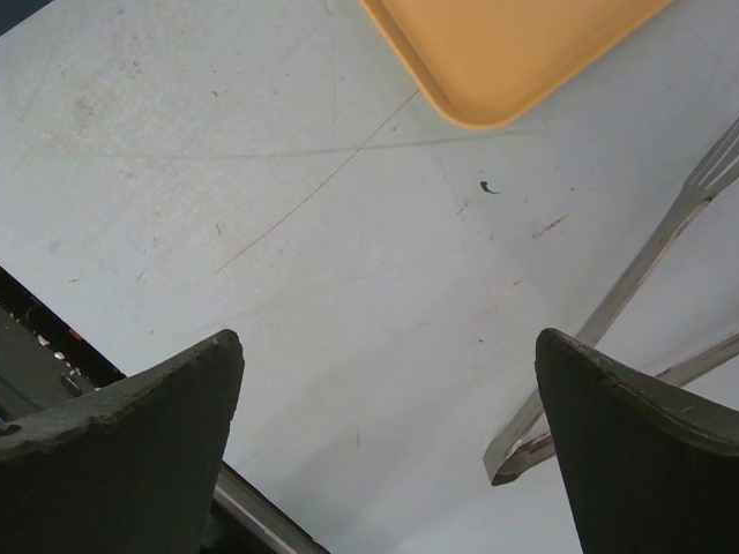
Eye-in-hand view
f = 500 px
For the fingertips to be even with the yellow tray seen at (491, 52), the arm must advance 7.3 inches.
Compared with the jaws, the yellow tray is off to the right.
